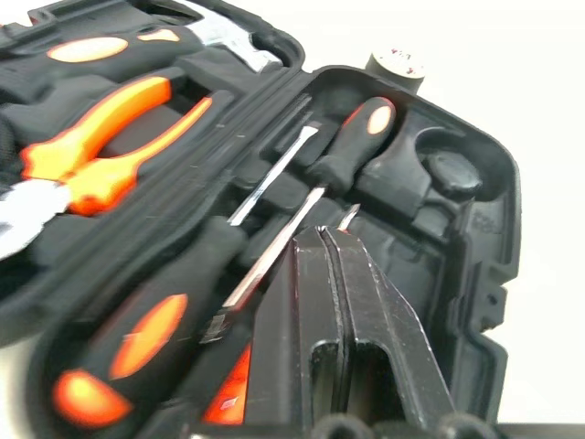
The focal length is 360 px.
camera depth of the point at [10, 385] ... 0.12m
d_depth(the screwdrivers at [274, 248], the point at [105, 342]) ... 0.04m
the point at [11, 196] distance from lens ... 0.14m
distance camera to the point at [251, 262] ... 0.15m
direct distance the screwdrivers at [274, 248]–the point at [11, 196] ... 0.10m
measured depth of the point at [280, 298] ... 0.07m
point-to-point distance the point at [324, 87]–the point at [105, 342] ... 0.19m
